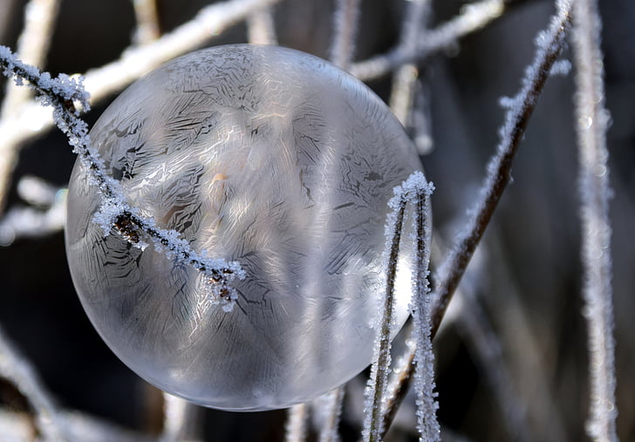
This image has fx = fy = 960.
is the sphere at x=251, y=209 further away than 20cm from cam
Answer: no
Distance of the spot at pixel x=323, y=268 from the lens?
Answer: 12.9cm
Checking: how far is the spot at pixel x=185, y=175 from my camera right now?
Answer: 12.9cm
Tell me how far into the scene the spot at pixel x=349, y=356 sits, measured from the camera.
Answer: 13.7cm
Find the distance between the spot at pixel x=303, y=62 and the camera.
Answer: 14.0cm
